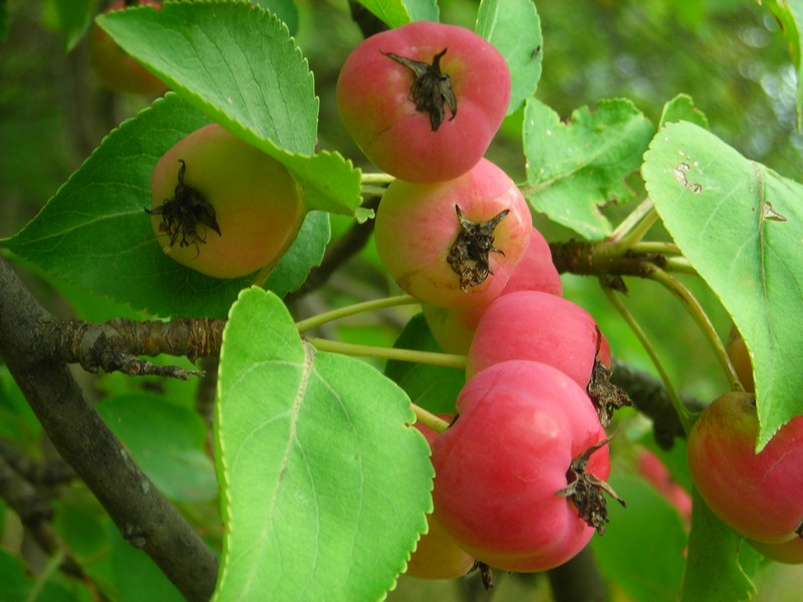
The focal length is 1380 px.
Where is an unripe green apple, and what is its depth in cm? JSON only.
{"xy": [224, 204], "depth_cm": 19.9}
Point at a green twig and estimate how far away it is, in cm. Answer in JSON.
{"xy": [389, 353], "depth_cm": 21.4}
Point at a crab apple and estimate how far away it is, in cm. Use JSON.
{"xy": [522, 469], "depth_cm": 18.5}
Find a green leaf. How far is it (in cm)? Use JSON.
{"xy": [582, 162], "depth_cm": 26.5}
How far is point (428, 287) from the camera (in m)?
0.205
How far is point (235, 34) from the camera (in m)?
0.194
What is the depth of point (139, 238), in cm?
21.8
